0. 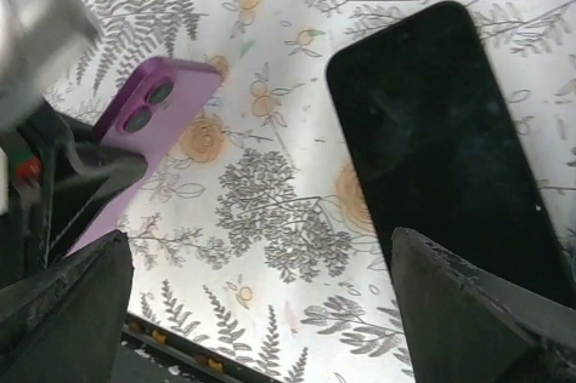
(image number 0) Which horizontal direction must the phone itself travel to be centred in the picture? left
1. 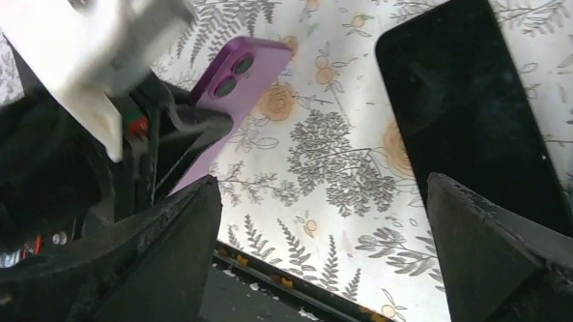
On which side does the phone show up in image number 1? right
